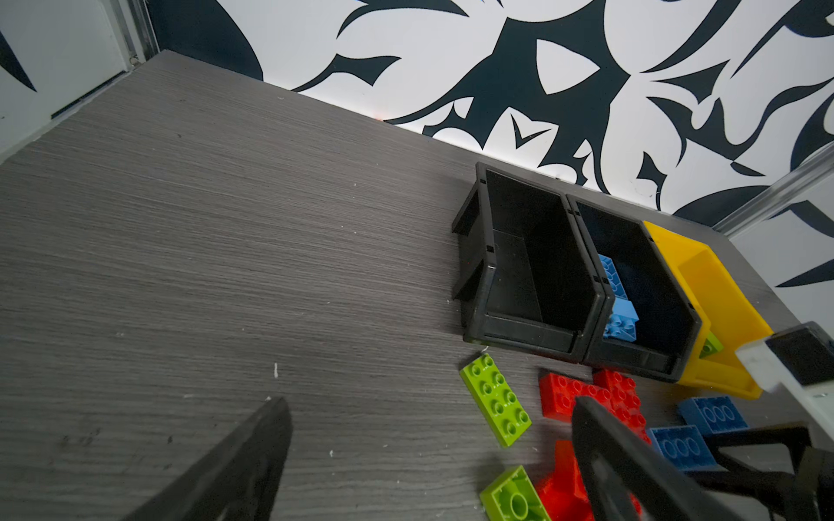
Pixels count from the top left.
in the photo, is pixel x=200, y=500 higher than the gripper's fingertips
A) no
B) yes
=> A) no
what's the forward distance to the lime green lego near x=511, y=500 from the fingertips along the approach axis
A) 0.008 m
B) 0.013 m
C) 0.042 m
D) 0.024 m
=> C) 0.042 m
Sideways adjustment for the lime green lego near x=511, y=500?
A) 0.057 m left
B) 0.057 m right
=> B) 0.057 m right
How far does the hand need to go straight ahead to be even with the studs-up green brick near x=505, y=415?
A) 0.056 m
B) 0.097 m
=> B) 0.097 m
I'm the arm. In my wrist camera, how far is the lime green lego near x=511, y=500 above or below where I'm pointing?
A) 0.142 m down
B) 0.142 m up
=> A) 0.142 m down
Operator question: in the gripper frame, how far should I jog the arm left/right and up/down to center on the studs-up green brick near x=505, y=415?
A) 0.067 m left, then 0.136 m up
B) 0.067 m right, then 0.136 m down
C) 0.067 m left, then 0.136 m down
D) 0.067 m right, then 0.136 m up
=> B) 0.067 m right, then 0.136 m down
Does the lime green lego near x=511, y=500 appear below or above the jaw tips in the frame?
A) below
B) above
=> A) below
